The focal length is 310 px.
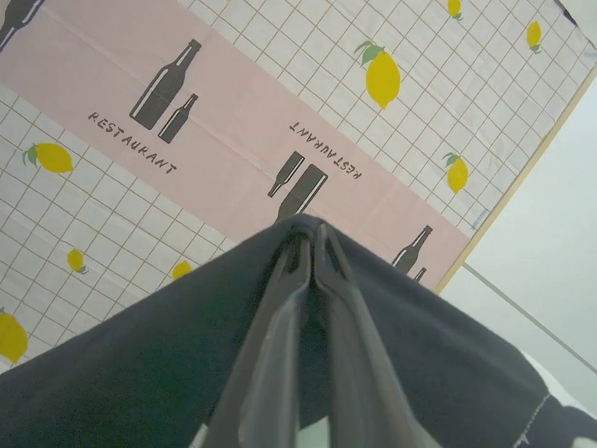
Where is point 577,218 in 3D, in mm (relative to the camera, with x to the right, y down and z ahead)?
(727, -15, 776)

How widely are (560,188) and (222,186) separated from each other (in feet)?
2.70

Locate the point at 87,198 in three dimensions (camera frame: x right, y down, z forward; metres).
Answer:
(-0.387, -0.046, 0.557)

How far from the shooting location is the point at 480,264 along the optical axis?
79.1 cm

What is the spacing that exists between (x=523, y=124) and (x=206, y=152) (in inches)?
26.16

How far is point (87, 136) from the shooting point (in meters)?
0.54

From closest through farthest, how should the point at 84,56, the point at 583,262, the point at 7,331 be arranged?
the point at 84,56 → the point at 7,331 → the point at 583,262

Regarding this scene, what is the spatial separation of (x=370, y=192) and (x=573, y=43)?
0.56 meters

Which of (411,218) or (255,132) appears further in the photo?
(411,218)

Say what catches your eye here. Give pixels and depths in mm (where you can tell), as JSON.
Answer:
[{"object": "lemon-and-bottle tablecloth", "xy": [90, 205], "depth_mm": 560}, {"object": "T-shirt", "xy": [120, 361]}]

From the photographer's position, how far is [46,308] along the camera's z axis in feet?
1.92

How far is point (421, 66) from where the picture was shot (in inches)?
23.13

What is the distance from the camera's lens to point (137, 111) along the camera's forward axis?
53.9 cm

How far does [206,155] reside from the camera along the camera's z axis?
56.7 centimetres

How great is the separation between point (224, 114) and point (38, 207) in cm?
38.1

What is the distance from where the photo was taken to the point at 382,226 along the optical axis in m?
0.63

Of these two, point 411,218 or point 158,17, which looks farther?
point 411,218

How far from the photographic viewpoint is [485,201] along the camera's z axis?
0.66 m
